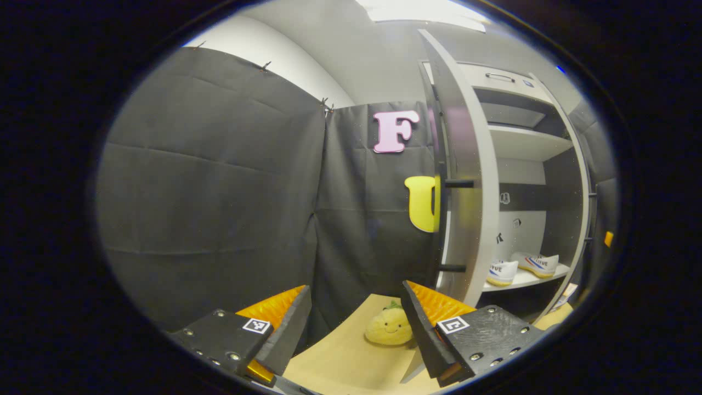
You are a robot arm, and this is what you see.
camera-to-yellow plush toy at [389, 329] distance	48.1 cm
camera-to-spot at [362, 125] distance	110.1 cm
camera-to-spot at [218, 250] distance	55.5 cm
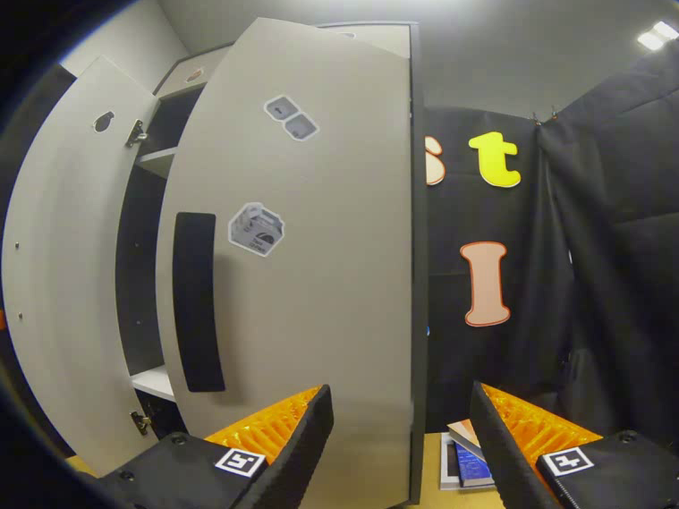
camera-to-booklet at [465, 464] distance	45.3 cm
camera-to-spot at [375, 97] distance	33.4 cm
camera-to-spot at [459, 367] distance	80.9 cm
